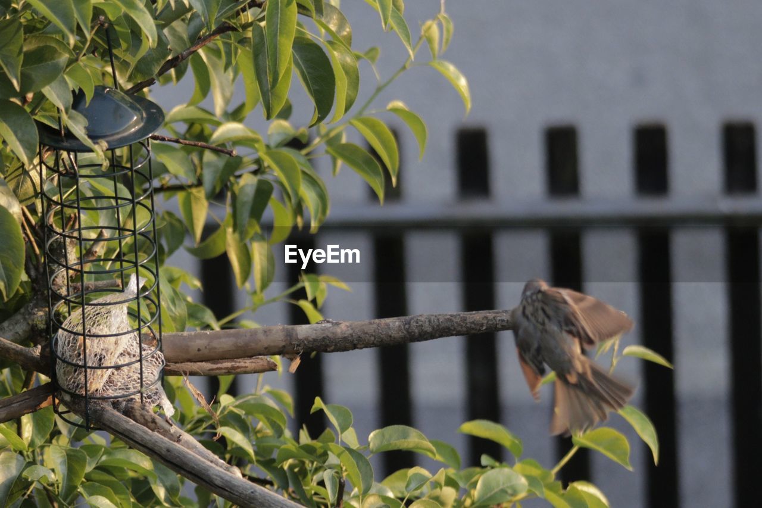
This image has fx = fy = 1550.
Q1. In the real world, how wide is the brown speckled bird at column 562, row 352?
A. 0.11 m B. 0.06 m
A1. A. 0.11 m

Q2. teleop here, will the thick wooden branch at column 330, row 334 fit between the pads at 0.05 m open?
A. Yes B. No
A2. A. Yes

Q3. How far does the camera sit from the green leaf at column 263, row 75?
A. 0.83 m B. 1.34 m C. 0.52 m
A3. B. 1.34 m

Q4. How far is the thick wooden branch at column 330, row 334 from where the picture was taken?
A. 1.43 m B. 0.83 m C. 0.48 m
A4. A. 1.43 m

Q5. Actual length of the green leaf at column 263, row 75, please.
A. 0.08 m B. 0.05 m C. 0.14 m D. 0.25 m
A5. A. 0.08 m

